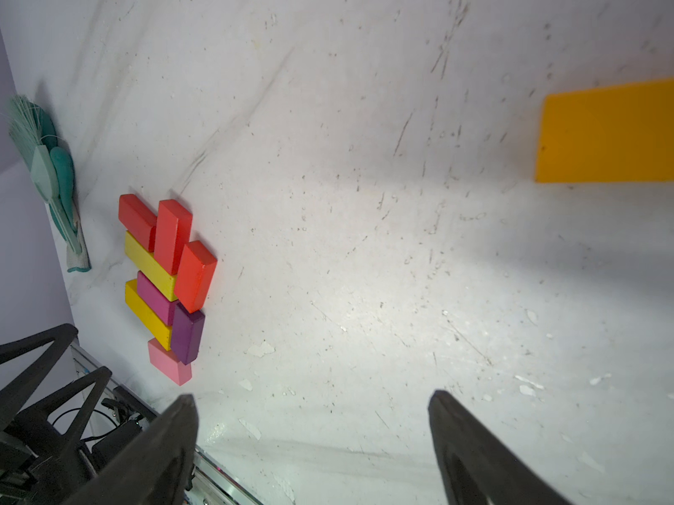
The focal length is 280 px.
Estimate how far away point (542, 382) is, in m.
0.131
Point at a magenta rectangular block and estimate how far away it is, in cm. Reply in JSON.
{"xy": [148, 291], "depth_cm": 30.4}
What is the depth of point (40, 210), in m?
0.519
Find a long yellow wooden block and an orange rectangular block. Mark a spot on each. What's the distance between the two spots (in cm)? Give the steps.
Long yellow wooden block: pixel (162, 332), depth ≈ 30.7 cm
Orange rectangular block: pixel (173, 228), depth ≈ 24.9 cm
Offset in the image plane ≈ 10.9 cm
Depth offset = 30.7 - 24.9 = 5.8 cm
Distance = √(offset in the image plane² + depth offset²) = √(10.9² + 5.8²) = 12.3 cm
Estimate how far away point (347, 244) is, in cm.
17.4
